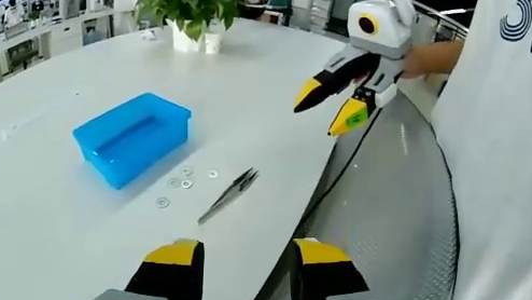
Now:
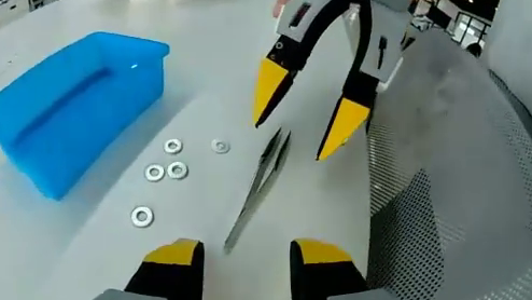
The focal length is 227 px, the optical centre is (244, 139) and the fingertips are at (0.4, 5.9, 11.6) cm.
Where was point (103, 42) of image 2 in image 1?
[152, 102]
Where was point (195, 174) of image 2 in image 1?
[195, 187]
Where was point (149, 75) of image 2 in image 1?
[178, 129]
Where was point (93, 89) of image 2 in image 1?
[143, 130]
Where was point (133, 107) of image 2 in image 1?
[167, 146]
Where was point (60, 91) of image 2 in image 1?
[122, 128]
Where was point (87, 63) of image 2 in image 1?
[140, 112]
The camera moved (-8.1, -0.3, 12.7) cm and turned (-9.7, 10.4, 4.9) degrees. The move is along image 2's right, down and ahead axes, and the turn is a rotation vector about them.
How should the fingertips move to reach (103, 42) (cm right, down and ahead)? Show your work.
Match in image 1: (152, 102)
Lens distortion: too large to triangulate
Depth by eye ≈ 21.2 cm
Right of the camera ≈ -16.5 cm
Down from the camera ≈ -11.4 cm
Offset = (right, down, depth) - fingertips = (-16.5, -11.4, 21.2) - (0.4, 5.9, 11.6) = (-16.9, -17.3, 9.6) cm
Would closing now pinch that exact spot? no
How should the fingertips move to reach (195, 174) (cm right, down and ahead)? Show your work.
Match in image 1: (195, 187)
Lens distortion: small
With the camera's turn undone = (195, 187) rotated by (9.7, -10.4, -4.9) degrees = (154, 155)
Disparity in x = 154 - 195 = -41 px
Pixels from centre = 154 - 244 = -90 px
Depth = (focal length × move right - pixels from centre × move ahead) / disparity = (227 × (-8.1) - (-90) × 12.7) / (-41) = (-1838.7 - (-1143)) / (-41) = -695.7 / (-41) = 17.0 cm
Right of the camera = (x - centre x) × depth / focal length = (195 - 244) × 17.0 / 227 = -3.7 cm
Down from the camera = (y - centre y) × depth / focal length = (174 - 139) × 17.0 / 227 = 2.6 cm
Offset = (right, down, depth) - fingertips = (-3.7, 2.6, 17.0) - (0.4, 5.9, 11.6) = (-4.1, -3.3, 5.4) cm
Would closing now pinch that exact spot? no
